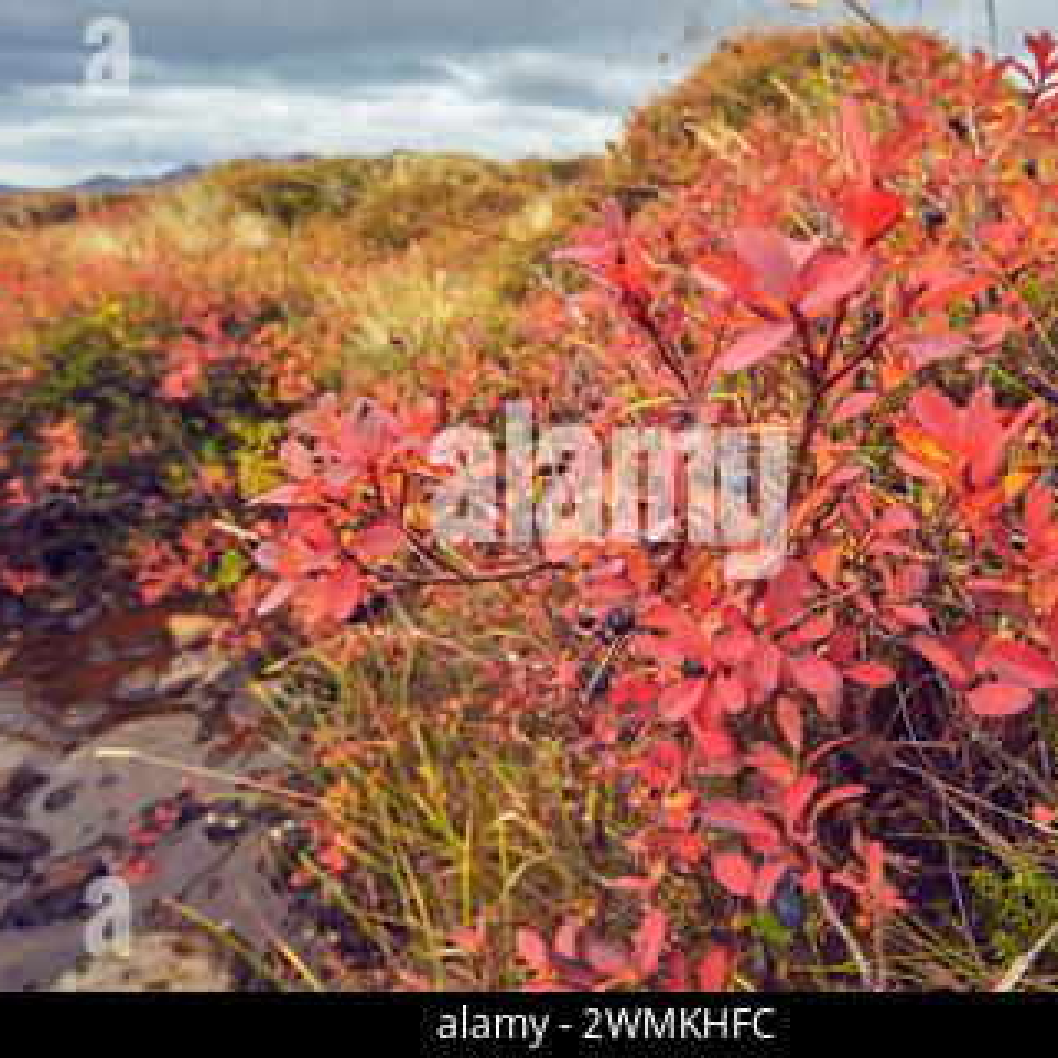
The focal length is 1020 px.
Question: i need the depth for the wet rock at (157, 967)
a) 1.24 m
b) 0.52 m
c) 0.80 m
d) 1.92 m
Answer: c)

